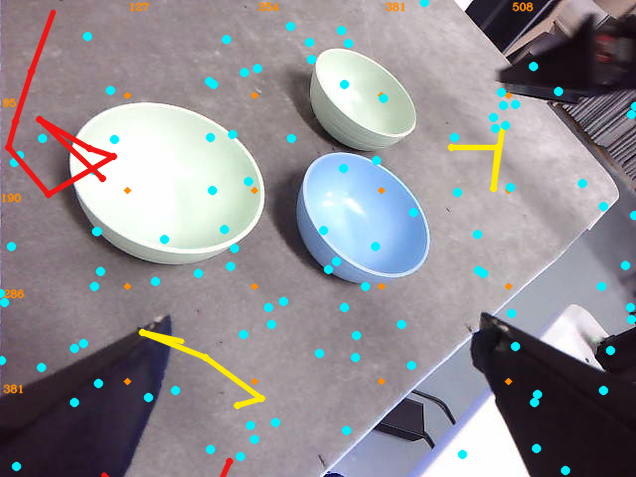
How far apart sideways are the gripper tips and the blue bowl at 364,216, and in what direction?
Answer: 1.6 inches to the right.
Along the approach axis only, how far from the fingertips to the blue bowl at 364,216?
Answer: Roughly 13.3 inches.
